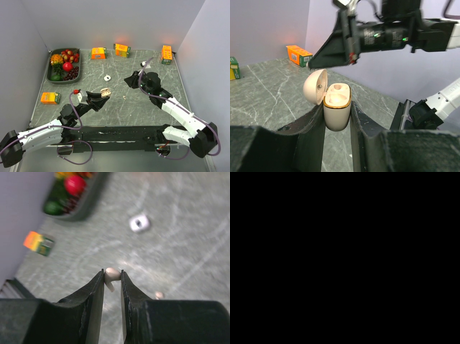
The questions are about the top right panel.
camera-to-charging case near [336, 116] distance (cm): 10.9
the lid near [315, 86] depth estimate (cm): 10.8
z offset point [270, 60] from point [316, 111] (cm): 65.8
